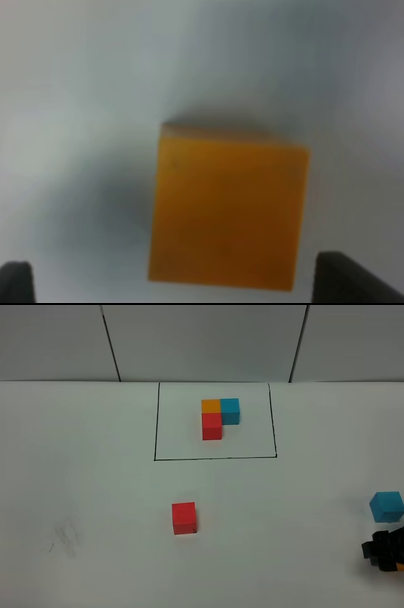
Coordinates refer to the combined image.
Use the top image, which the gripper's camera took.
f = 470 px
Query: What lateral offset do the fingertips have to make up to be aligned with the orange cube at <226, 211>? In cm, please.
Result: About 1.6 cm right.
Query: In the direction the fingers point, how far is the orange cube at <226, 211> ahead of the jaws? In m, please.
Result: Approx. 0.014 m.
